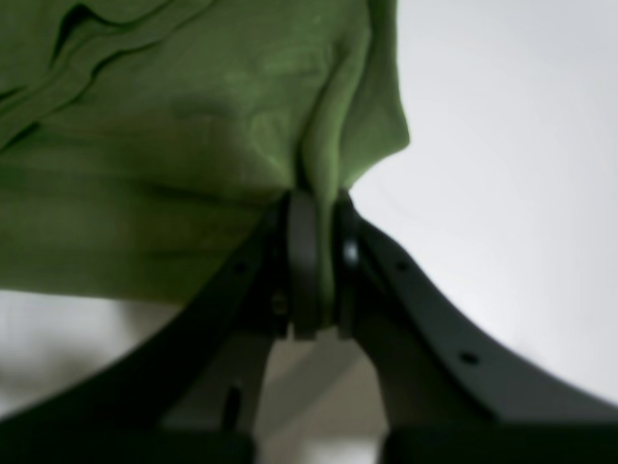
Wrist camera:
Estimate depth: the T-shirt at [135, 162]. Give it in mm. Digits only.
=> 127
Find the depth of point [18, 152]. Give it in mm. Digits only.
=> 125
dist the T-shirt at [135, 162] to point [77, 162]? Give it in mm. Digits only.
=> 20
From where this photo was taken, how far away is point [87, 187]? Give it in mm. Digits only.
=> 128
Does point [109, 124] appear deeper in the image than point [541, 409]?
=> Yes.
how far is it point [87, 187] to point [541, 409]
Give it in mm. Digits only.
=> 142
